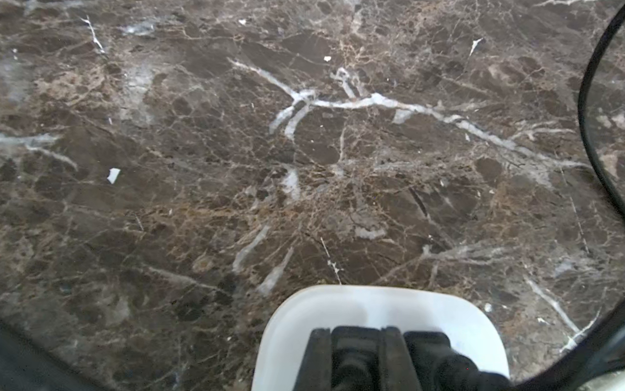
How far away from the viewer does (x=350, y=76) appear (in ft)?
0.612

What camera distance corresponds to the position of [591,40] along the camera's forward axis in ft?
0.674

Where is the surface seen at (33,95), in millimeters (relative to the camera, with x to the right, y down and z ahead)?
(-137, -48, 174)

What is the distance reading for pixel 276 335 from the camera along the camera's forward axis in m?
0.123

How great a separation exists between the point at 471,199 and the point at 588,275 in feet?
0.243

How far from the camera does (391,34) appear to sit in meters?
0.196

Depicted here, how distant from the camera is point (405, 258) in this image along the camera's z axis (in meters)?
0.161

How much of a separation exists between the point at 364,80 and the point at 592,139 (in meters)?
0.152

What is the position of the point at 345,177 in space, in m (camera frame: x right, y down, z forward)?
(0.018, -0.010, 0.171)

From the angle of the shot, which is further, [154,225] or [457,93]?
[457,93]

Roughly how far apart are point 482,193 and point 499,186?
0.012m

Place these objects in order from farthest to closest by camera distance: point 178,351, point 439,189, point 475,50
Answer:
point 475,50 > point 439,189 > point 178,351

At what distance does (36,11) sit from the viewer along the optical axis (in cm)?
18.7

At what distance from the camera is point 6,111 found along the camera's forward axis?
0.171 meters

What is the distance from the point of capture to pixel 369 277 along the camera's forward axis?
0.158m

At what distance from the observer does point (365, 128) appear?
17.8 centimetres

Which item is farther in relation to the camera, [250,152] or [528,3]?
[528,3]

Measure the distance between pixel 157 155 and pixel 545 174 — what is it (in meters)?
0.215

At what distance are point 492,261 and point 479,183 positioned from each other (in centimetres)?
4.0

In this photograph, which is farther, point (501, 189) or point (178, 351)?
point (501, 189)

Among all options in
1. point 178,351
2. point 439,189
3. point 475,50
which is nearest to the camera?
point 178,351

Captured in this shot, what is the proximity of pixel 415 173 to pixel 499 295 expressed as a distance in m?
0.072

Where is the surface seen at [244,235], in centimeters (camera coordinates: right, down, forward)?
(-3.1, 1.7, 16.1)
